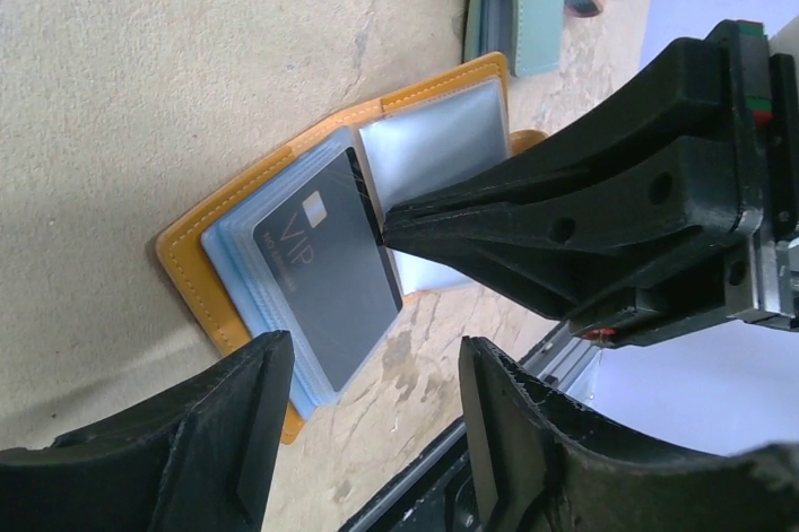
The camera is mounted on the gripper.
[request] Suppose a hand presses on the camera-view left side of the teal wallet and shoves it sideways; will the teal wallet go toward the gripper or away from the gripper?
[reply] away from the gripper
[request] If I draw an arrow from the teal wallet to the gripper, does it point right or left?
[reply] left
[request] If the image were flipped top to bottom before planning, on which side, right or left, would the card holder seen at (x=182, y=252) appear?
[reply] left
